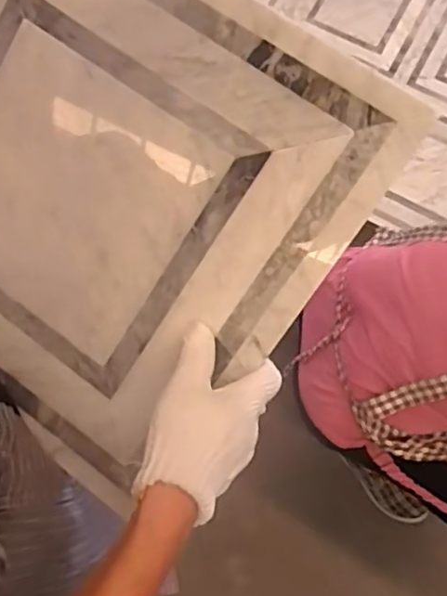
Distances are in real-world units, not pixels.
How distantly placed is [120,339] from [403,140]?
10.22 inches

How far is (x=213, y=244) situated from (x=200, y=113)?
9.6cm

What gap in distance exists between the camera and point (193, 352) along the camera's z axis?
0.434 metres

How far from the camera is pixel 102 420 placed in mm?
496

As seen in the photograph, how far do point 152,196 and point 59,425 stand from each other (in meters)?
0.212

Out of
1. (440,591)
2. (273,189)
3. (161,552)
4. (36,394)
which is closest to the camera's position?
(161,552)

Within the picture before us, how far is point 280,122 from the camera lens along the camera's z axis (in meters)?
0.405

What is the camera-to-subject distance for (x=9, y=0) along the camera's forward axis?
0.435 m

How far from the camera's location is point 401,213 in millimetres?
1503

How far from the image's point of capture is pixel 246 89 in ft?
1.327

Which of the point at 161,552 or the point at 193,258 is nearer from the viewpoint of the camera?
the point at 161,552

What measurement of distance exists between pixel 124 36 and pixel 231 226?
0.532 feet

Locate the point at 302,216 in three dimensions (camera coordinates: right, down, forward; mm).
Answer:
(56, -59, 416)

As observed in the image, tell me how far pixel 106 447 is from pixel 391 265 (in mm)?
658

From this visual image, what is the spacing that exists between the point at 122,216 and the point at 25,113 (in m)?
0.117

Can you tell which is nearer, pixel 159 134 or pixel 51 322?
pixel 159 134

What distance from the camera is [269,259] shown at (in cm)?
42.9

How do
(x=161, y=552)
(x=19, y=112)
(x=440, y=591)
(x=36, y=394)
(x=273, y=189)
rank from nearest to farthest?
(x=161, y=552)
(x=273, y=189)
(x=19, y=112)
(x=36, y=394)
(x=440, y=591)

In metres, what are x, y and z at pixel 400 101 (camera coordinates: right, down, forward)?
(0.117, -0.132, 0.386)

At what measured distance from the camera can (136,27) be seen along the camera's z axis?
414mm

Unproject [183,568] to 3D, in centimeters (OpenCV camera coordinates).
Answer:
(-8.7, 57.2, 132.0)

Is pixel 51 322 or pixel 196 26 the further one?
pixel 51 322

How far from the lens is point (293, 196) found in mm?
415
